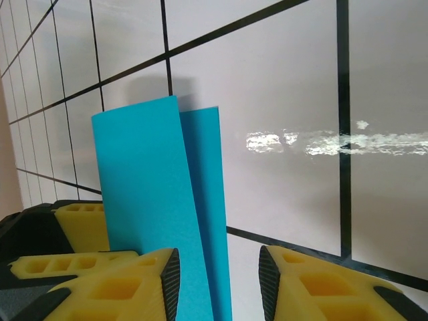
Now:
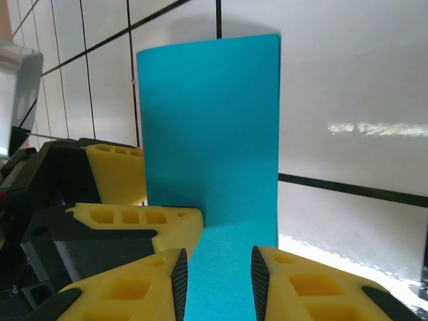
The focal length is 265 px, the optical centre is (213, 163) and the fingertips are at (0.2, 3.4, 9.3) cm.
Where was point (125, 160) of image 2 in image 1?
[92, 216]
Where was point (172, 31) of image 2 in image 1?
[129, 91]
